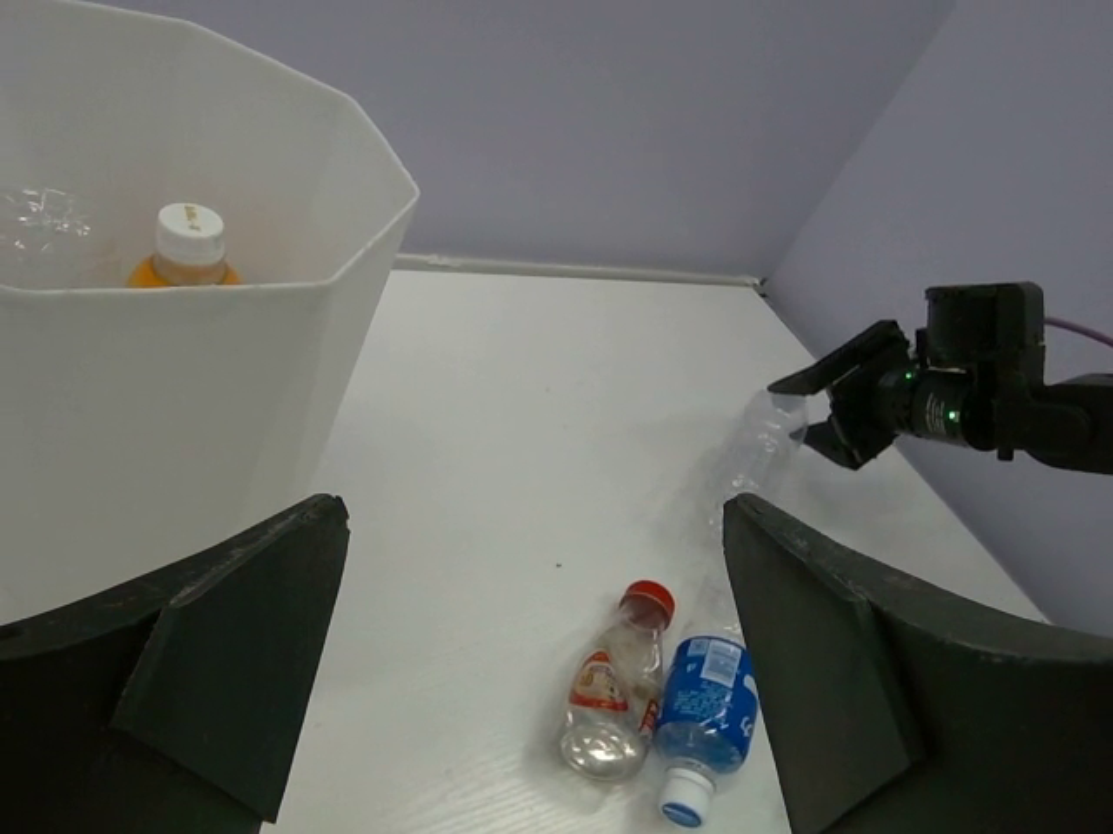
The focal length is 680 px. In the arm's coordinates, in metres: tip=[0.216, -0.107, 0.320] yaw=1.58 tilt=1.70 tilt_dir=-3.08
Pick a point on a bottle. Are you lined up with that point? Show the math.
Bottle: pixel (613, 704)
Where the gripper would land if it went straight down: below the image
Error right in the image ≈ 0.137 m
Error up in the image ≈ 0.091 m
Image right, in the arm's axes = (cos(yaw), sin(yaw)) = (cos(1.58), sin(1.58)) = (-0.009, 1.000)
Image up, in the arm's axes = (-sin(yaw), cos(yaw)) = (-1.000, -0.009)
Move = error right × image right + error up × image up = 0.137 × (-0.009, 1.000) + 0.091 × (-1.000, -0.009) = (-0.092, 0.136) m
Goal = tip + move = (0.216, -0.107) + (-0.092, 0.136) = (0.124, 0.029) m
Distance to move = √((-0.092)² + 0.136²) = 0.164 m
Lined up (within 0.02 m)? 0.164 ≥ 0.02, so no
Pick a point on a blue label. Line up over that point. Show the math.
Blue label: pixel (708, 690)
Where the gripper would land if it went straight down: below the image
Error right in the image ≈ 0.202 m
Error up in the image ≈ 0.108 m
Image right, in the arm's axes = (cos(yaw), sin(yaw)) = (cos(1.58), sin(1.58)) = (-0.009, 1.000)
Image up, in the arm's axes = (-sin(yaw), cos(yaw)) = (-1.000, -0.009)
Move = error right × image right + error up × image up = 0.202 × (-0.009, 1.000) + 0.108 × (-1.000, -0.009) = (-0.110, 0.201) m
Goal = tip + move = (0.216, -0.107) + (-0.110, 0.201) = (0.106, 0.094) m
Distance to move = √((-0.110)² + 0.201²) = 0.229 m
Lined up before moving (within 0.02 m)? 0.229 ≥ 0.02, so no
